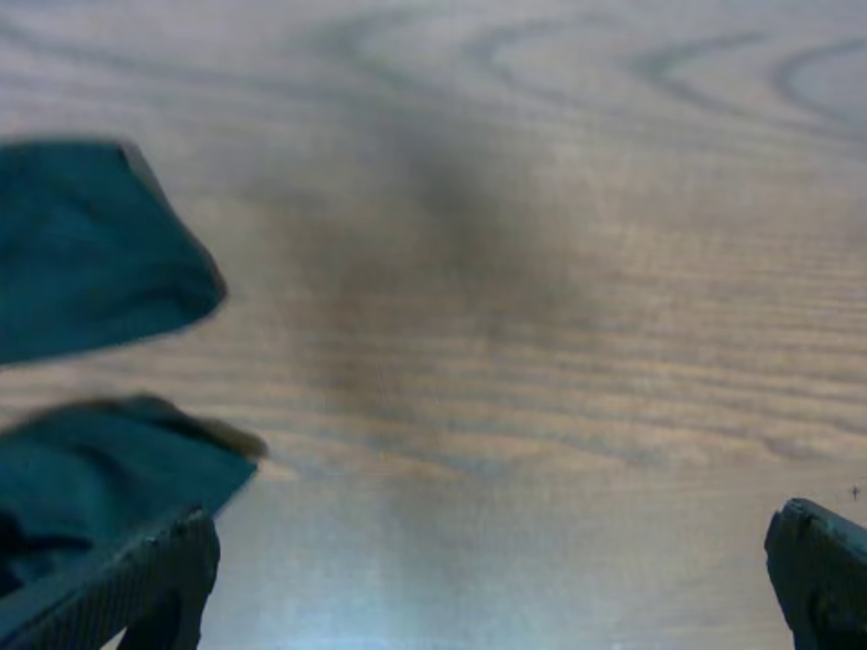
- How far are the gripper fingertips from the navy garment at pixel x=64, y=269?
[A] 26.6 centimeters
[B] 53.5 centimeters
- A
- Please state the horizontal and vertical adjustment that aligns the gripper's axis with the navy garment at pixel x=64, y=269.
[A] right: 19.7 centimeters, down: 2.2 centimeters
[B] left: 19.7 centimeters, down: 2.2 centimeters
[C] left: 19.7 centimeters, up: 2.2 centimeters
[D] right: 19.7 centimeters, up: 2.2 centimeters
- B
